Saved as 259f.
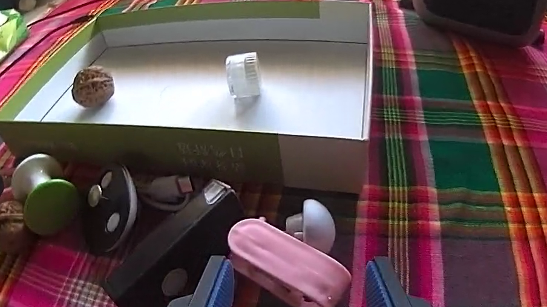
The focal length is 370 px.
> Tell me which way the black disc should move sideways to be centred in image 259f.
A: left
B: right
B: right
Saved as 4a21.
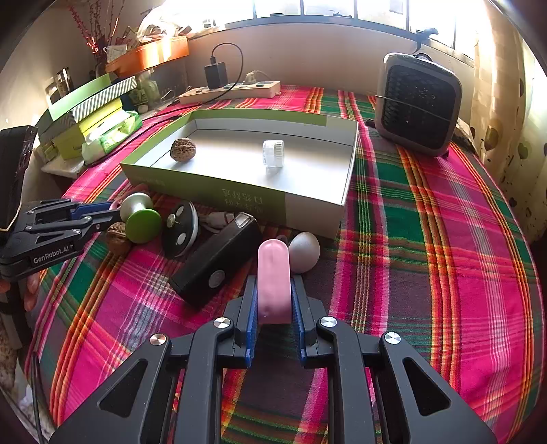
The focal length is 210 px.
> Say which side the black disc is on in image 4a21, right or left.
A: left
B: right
A: left
